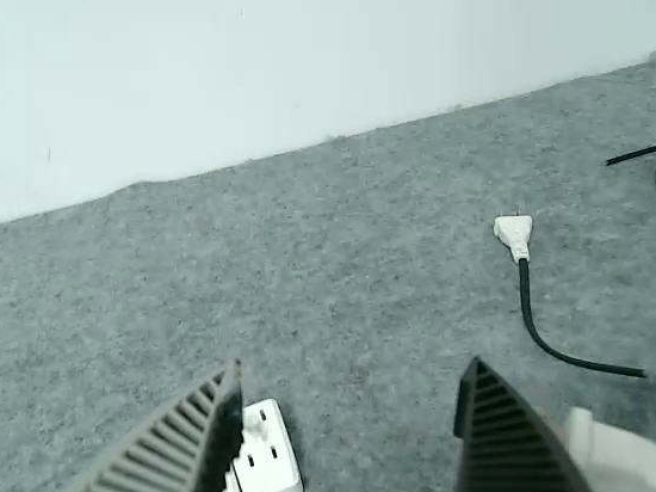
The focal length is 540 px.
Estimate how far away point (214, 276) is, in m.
0.394
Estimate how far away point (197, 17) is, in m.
0.417
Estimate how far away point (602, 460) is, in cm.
11.5
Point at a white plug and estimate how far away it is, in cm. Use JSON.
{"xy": [512, 229], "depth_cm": 35.6}
